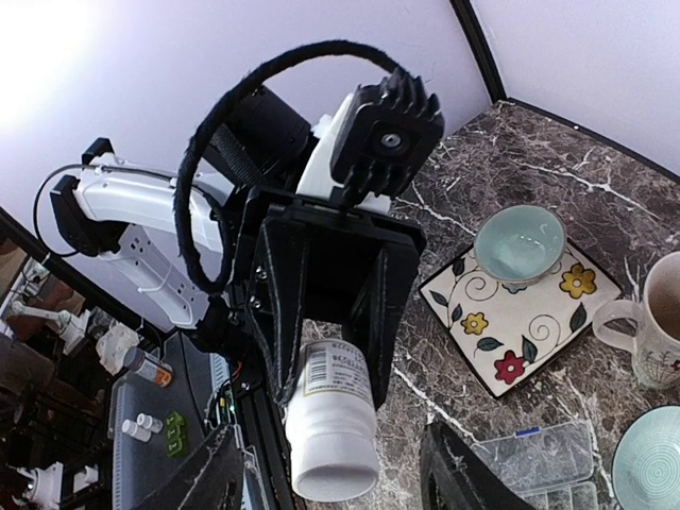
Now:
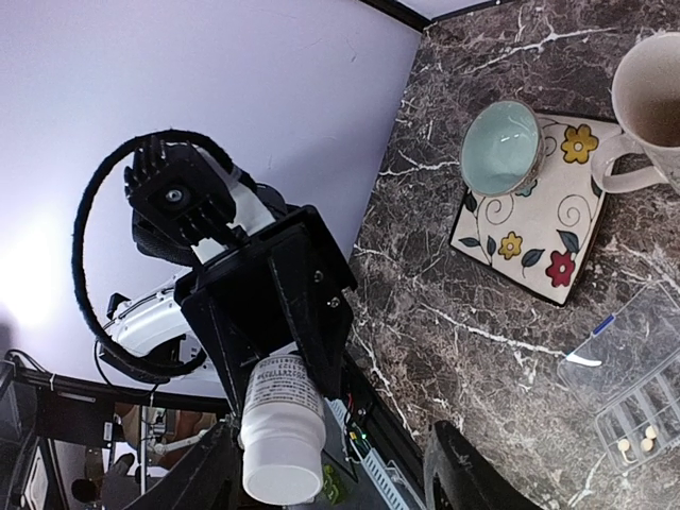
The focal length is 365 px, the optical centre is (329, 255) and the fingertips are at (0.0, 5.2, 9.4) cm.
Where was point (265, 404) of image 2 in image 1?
[346, 393]
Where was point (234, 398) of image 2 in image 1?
[290, 360]
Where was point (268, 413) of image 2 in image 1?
[349, 406]
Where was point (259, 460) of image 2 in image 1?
[342, 456]
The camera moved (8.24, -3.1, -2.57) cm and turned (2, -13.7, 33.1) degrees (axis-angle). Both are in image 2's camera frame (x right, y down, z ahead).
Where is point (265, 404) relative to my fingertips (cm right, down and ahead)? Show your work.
Match in image 1: (346, 393)
Lens distortion: small
Without the rotation = (346, 393) rotated by (-2, 13.7, -33.1) degrees = (516, 357)
Disparity in x = 516 − 265 = 251 px
Pixels from centre = 516 − 329 = 187 px
Depth = (focal length × move right − pixels from centre × move ahead) / disparity = (365 × 8.24 − 187 × (-2.57)) / 251 = (3007.6 − (-480.59)) / 251 = 3488.19 / 251 = 13.9 cm
Right of the camera ≈ -2.6 cm
Down from the camera ≈ 6.1 cm
From the fingertips = (right, down, depth) − fingertips = (-2.6, 6.1, 13.9) − (0.0, 5.2, 9.4) = (-2.6, 0.9, 4.5) cm
Between the fingers? no
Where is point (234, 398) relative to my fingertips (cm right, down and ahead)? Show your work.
Match in image 1: (290, 360)
Lens distortion: noticeable, but triangulation still works here
Without the rotation = (290, 360) rotated by (-2, 13.7, -33.1) degrees = (443, 355)
Disparity in x = 443 − 234 = 209 px
Pixels from centre = 443 − 329 = 114 px
Depth = (focal length × move right − pixels from centre × move ahead) / disparity = (365 × 8.24 − 114 × (-2.57)) / 209 = (3007.6 − (-292.98)) / 209 = 3300.58 / 209 = 15.8 cm
Right of the camera ≈ -4.5 cm
Down from the camera ≈ 6.7 cm
From the fingertips = (right, down, depth) − fingertips = (-4.5, 6.7, 15.8) − (0.0, 5.2, 9.4) = (-4.5, 1.5, 6.4) cm
Between the fingers? no
